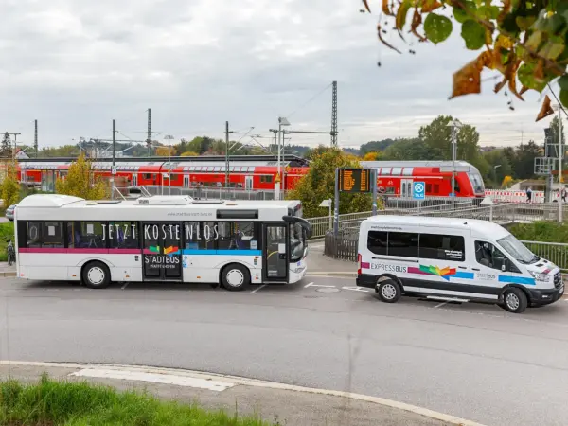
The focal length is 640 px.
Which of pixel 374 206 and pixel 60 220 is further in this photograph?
pixel 374 206

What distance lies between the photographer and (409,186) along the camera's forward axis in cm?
4734

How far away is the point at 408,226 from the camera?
16281mm

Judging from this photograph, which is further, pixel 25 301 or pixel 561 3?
pixel 25 301

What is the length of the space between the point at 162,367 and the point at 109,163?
202 ft

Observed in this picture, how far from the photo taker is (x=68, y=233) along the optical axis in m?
18.8

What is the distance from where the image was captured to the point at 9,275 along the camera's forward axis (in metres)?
21.5

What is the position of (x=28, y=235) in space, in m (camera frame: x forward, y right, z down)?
(18.83, -7.48, 0.65)

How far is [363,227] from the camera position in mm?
16875

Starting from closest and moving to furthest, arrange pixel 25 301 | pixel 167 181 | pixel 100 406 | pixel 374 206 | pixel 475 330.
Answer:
pixel 100 406, pixel 475 330, pixel 25 301, pixel 374 206, pixel 167 181

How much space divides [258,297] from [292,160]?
38791 mm

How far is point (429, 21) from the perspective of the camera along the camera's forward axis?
2932 mm

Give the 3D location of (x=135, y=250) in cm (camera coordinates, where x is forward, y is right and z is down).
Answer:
(1866, -431, 109)

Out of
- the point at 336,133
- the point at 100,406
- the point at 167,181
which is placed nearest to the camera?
the point at 100,406

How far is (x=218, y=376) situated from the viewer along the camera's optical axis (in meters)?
10.2

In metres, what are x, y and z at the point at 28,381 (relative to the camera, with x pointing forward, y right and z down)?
(9.24, -3.67, 2.43)

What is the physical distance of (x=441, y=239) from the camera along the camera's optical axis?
15.9m

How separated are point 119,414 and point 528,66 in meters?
6.23

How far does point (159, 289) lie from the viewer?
742 inches

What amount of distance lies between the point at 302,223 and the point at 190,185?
44.1 metres

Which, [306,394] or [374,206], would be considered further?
[374,206]

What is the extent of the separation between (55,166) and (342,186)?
54292 millimetres

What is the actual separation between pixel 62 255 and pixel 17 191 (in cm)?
2879
